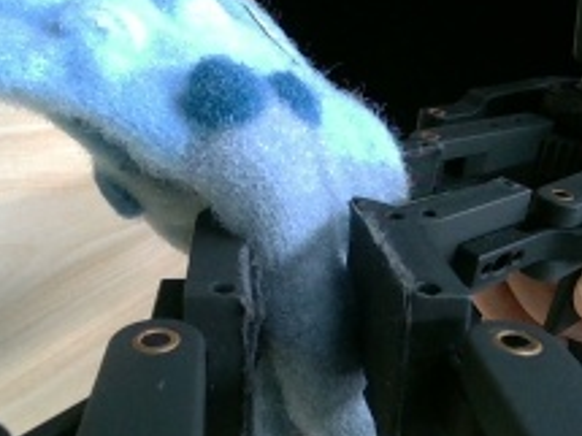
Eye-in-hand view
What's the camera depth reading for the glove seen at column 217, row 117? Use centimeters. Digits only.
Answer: 8.4
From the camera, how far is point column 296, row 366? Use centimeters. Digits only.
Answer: 8.6
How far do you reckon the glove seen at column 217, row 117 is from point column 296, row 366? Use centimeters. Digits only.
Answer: 3.8
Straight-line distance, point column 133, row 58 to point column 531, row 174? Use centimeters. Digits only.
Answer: 13.8
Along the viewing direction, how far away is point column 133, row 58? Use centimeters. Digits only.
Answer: 8.3
